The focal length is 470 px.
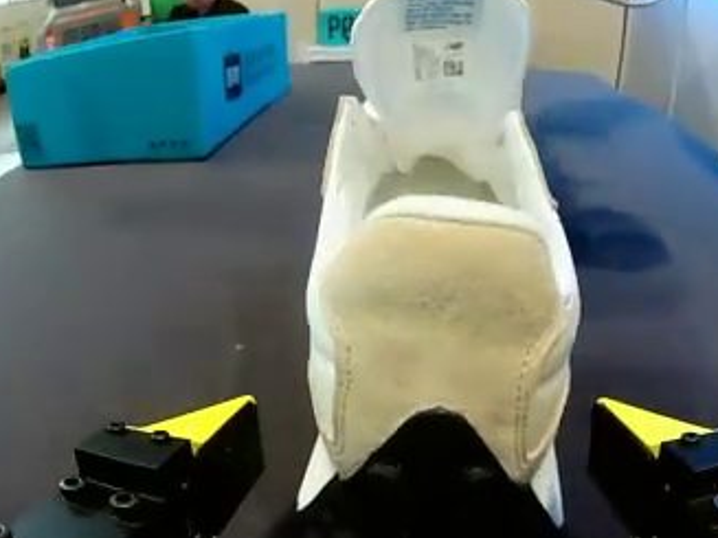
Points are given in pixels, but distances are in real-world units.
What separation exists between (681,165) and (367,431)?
1.686 feet

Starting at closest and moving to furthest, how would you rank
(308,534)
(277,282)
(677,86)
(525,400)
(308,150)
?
(525,400) → (308,534) → (277,282) → (308,150) → (677,86)

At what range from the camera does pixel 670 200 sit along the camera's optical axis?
35.6 cm

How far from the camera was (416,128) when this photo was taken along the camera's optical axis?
0.206m

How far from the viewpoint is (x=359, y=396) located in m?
0.102

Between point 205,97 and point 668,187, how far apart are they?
0.487 meters

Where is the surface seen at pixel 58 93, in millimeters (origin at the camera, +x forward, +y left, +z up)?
(436, 365, 192)

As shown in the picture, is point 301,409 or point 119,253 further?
point 119,253

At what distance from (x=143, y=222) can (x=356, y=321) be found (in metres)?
0.322

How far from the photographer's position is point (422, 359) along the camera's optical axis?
9.2 centimetres

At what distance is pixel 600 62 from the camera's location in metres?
1.843

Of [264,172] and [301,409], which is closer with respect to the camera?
[301,409]

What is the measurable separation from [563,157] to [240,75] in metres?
0.400

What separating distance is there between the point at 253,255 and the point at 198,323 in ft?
0.239

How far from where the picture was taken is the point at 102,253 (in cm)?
31.5

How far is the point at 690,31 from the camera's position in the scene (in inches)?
64.45

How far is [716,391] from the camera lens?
17.7 cm

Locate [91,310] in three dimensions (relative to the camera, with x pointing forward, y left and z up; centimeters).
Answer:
(25.9, 17.1, -2.9)

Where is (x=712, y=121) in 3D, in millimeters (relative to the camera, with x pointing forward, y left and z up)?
(1844, -1855, 761)

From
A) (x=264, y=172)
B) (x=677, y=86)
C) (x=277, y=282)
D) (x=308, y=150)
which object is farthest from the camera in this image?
(x=677, y=86)

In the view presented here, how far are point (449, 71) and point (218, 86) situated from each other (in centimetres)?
37.4

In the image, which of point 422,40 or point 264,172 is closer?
point 422,40

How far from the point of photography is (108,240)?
0.331 metres
